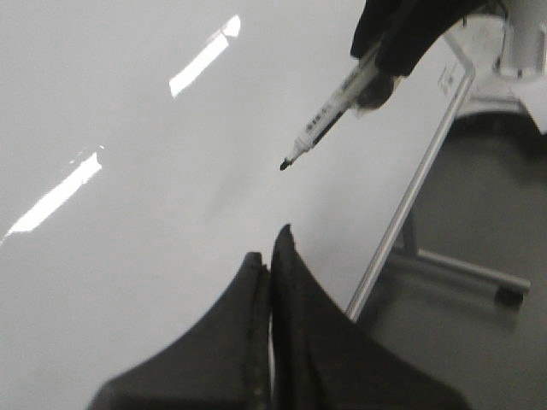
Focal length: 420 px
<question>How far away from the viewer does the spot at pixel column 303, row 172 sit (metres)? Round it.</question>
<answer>Close to 0.46 m.</answer>
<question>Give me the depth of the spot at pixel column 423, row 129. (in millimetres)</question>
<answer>That's 598 mm.</answer>
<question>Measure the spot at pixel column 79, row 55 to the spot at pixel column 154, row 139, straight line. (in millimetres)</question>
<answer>90 mm</answer>
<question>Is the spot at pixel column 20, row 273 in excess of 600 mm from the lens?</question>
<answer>No</answer>
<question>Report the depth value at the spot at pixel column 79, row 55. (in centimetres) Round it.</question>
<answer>35 cm.</answer>
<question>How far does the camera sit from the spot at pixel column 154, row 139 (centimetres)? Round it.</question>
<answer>Its depth is about 38 cm.</answer>
